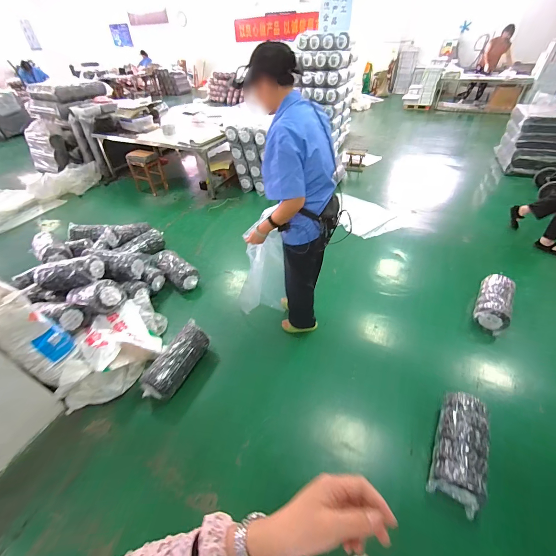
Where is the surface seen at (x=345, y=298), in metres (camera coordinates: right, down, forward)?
(0.602, 0.185, 2.450)

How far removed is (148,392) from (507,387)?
90.25 inches

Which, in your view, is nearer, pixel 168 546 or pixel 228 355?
pixel 168 546

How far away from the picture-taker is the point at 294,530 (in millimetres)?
315

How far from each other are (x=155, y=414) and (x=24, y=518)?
2.092 ft

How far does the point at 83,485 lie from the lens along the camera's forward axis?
4.386ft

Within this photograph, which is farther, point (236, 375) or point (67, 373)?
point (236, 375)

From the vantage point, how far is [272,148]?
113.7 centimetres

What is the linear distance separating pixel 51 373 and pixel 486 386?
2.684 meters

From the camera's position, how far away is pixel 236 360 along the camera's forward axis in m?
2.044

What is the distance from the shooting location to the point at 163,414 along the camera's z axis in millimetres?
1586

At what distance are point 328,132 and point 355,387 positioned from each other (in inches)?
61.11

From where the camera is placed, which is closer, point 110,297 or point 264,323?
point 110,297

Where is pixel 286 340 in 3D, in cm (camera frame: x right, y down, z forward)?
(6.8, 48.2, 211.2)

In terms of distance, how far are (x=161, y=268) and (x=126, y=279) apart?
1.056 feet

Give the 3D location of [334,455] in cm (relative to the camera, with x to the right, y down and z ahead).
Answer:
(29.9, 94.2, 146.4)

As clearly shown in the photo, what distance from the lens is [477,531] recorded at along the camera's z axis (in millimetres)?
1400

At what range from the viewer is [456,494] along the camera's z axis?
4.106 feet

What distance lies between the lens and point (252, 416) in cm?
171.8

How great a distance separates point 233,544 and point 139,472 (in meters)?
1.412

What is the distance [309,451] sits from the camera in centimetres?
150.0

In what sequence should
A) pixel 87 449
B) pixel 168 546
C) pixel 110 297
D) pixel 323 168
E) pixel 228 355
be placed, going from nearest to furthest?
pixel 168 546 < pixel 323 168 < pixel 87 449 < pixel 110 297 < pixel 228 355

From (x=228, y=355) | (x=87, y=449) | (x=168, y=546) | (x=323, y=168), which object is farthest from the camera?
(x=228, y=355)
